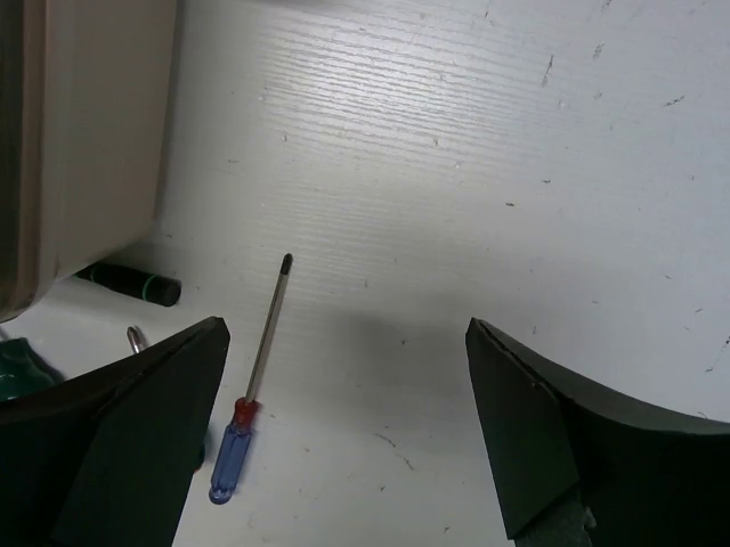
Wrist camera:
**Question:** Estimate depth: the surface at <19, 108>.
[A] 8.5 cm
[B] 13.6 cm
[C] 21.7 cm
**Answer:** [B] 13.6 cm

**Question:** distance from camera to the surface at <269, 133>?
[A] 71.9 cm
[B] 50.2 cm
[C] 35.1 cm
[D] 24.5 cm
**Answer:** [D] 24.5 cm

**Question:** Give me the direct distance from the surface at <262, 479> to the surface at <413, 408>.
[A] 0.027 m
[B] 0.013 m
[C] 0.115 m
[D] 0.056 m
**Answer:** [C] 0.115 m

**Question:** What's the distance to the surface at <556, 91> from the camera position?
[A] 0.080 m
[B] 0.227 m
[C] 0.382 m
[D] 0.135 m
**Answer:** [B] 0.227 m

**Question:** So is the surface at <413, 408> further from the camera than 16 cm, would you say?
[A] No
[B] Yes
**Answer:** [B] Yes

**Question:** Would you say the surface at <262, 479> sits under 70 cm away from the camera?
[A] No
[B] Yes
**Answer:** [B] Yes

